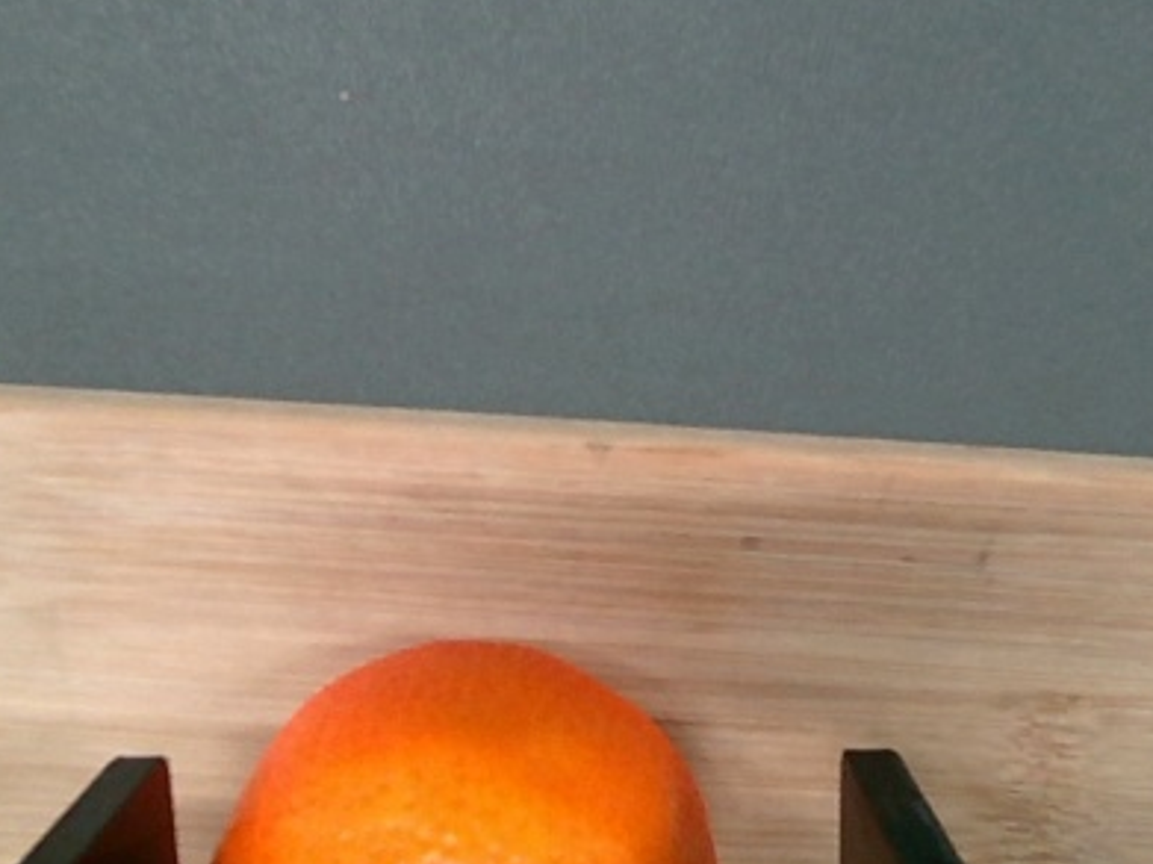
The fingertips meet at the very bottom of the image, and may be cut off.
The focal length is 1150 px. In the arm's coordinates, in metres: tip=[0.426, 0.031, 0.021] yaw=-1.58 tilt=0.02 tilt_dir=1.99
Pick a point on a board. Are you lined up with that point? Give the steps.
Board: at (517, 558)
Where the gripper would land: (512, 828)
Gap right in the picture ≈ 0.000 m
Gap up in the picture ≈ 0.035 m
Picture right, in the arm's axes = (cos(yaw), sin(yaw)) = (cos(-1.58), sin(-1.58)) = (-0.009, -1.000)
Picture up, in the arm's axes = (-sin(yaw), cos(yaw)) = (1.000, -0.009)
Move = gap right × picture right + gap up × picture up = 0.000 × (-0.009, -1.000) + 0.035 × (1.000, -0.009) = (0.035, 0.000) m
New position = tip + move = (0.426, 0.031) + (0.035, 0.000) = (0.461, 0.031) m
Distance to move = √(0.035² + 0.000²) = 0.035 m
Lined up (within 0.02 m)? 0.035 ≥ 0.02, so no
